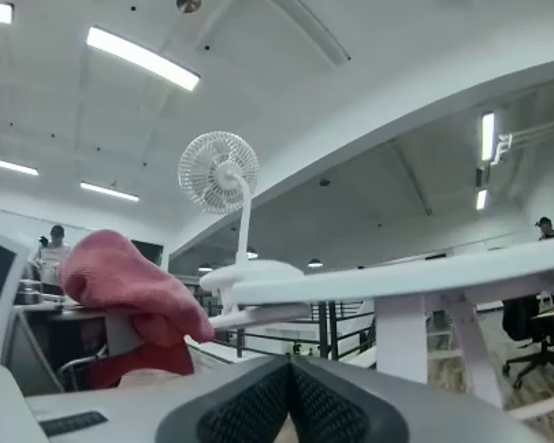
The spot at pixel (302,218) lies at roughly 5.82 meters from the camera.
Measured point to point, the spot at pixel (331,222) and the spot at pixel (240,103) are 4.15 meters apart.
Looking at the spot at pixel (300,79) and the spot at pixel (331,222), the one further back is the spot at pixel (331,222).
The spot at pixel (326,75) is at a depth of 2.31 meters.
A string stretched from the spot at pixel (326,75) to the spot at pixel (300,79) would measure 0.41 meters.
The direct distance between the spot at pixel (302,218) and the spot at pixel (311,70) works out to 3.91 meters.
